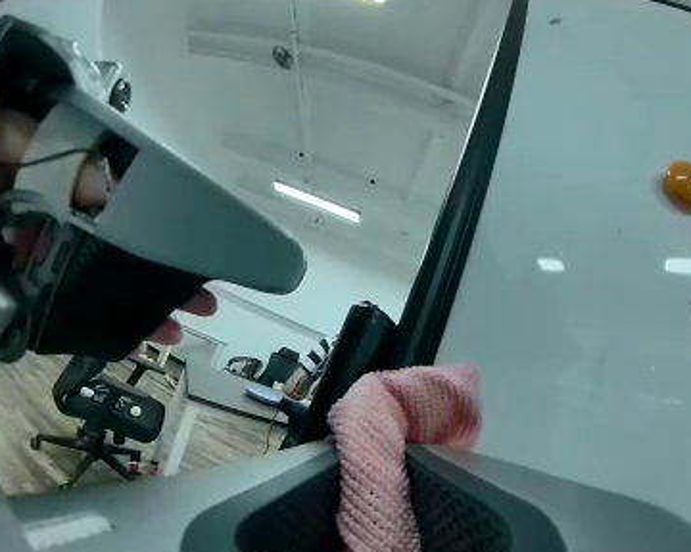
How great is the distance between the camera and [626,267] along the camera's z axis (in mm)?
105

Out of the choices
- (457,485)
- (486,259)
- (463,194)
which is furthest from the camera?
(463,194)

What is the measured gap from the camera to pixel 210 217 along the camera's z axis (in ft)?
0.306

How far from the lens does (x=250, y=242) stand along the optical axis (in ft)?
0.342

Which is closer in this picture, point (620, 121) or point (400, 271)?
point (620, 121)

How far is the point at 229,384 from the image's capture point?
1596mm

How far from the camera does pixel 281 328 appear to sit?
456.4 centimetres

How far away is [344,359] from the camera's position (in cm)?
12.2

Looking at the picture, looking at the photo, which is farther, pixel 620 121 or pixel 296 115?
pixel 296 115

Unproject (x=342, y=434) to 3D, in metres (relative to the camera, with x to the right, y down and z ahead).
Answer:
(-0.002, 0.054, 0.091)

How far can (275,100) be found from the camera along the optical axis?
122.77 inches

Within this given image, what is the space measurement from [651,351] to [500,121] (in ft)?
0.566

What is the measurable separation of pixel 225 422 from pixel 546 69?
360.8cm

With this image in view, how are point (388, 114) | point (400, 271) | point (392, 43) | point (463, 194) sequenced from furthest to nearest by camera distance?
point (400, 271) → point (388, 114) → point (392, 43) → point (463, 194)

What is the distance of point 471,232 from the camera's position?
0.146 meters

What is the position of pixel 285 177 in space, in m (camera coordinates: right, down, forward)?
(-0.866, -1.399, 4.053)

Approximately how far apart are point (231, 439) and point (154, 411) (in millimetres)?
1521

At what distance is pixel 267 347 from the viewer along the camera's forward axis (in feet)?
14.694

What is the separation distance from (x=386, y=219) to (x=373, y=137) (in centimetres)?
142.4

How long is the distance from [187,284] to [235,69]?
3.793m

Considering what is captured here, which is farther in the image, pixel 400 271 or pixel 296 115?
pixel 400 271

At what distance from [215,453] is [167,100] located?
3607mm

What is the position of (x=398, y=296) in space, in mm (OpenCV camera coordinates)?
(840, 319, 4565)
